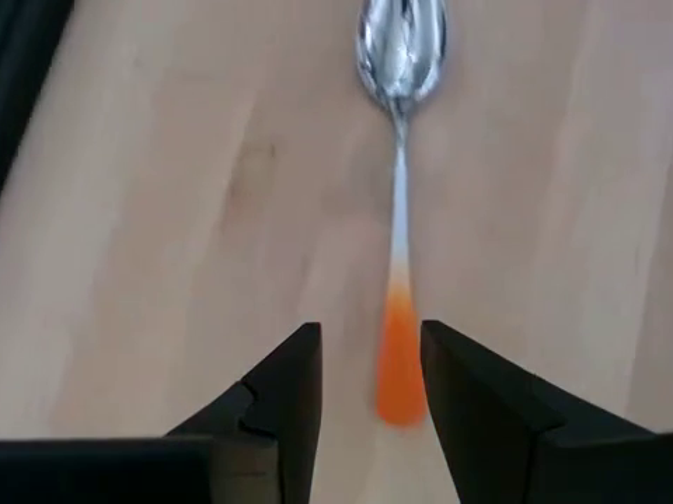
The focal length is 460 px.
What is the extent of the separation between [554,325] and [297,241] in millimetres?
117

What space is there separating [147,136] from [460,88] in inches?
6.11

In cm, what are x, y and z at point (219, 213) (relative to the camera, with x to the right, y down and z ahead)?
(-5.6, -1.8, 21.5)

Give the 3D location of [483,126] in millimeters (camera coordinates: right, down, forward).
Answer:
(68, -58, 213)

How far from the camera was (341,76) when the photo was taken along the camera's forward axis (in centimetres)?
22.3

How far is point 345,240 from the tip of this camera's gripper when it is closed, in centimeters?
10.1

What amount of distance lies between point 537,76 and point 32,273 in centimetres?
26.1

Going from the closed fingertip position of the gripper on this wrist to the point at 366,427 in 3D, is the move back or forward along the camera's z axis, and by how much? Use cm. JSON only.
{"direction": "forward", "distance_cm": 8.2}

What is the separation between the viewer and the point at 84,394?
0.204 metres

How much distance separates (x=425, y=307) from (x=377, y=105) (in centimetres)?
9.8

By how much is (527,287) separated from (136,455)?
7.48 inches

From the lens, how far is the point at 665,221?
198mm

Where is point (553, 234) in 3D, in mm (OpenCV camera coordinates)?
(95, -8, 201)

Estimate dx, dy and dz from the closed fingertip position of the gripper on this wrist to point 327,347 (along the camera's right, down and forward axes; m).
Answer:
(-0.011, 0.022, 0.090)

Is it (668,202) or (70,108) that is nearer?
(668,202)

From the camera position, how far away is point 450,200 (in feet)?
0.680

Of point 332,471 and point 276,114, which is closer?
point 332,471

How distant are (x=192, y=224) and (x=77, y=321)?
0.071 meters

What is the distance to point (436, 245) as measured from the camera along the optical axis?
0.669ft

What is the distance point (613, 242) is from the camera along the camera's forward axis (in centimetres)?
19.8

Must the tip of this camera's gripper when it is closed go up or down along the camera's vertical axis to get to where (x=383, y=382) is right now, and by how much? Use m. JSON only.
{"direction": "down", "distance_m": 0.036}

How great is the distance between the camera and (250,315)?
0.205 m

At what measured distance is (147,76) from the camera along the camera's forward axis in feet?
0.764

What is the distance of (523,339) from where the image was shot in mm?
194

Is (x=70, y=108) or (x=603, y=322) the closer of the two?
(x=603, y=322)
